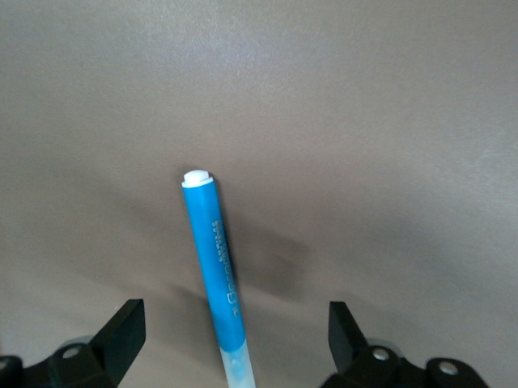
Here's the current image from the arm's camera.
<question>the depth at the blue marker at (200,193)?</question>
<answer>5.6 in from the camera.</answer>
<question>To line the tool tip up with the blue marker, do you move up or down in the image?</question>
<answer>Up, in the camera frame.</answer>
<question>Does the blue marker lie left or right of the jaws?</question>
<answer>Left.</answer>
